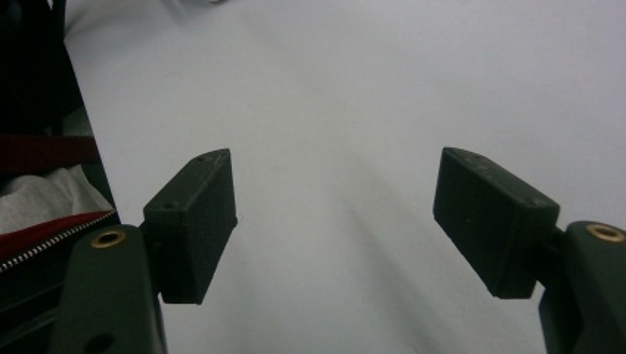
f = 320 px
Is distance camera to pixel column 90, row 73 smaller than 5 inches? nope
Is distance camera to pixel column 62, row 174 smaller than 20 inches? yep
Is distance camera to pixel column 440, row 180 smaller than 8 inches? yep
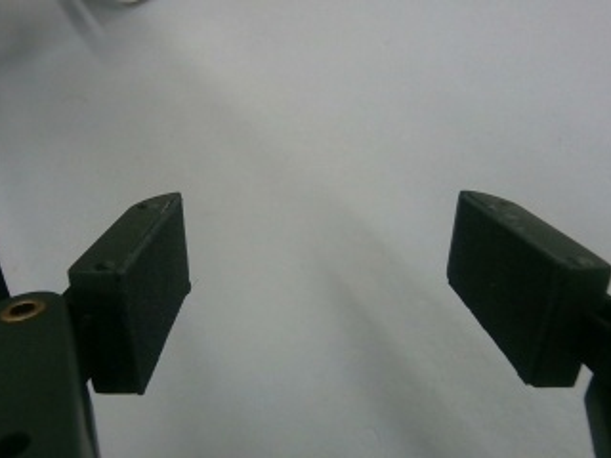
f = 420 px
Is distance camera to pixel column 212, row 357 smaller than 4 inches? nope
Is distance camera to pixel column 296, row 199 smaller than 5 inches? nope
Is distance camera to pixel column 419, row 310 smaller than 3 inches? nope
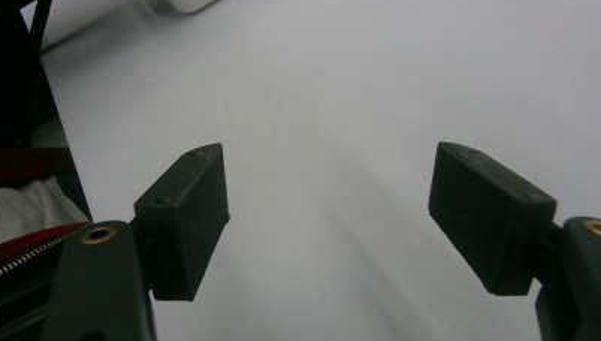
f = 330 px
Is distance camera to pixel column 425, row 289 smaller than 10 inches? yep
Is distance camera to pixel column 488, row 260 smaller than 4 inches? yep
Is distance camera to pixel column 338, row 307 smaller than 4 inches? nope
